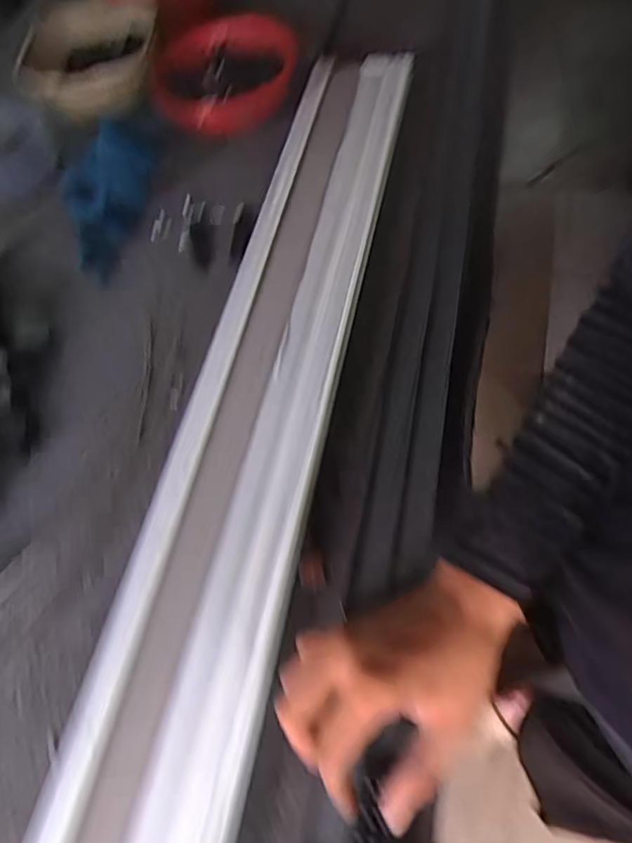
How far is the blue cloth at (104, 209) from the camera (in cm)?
65.3
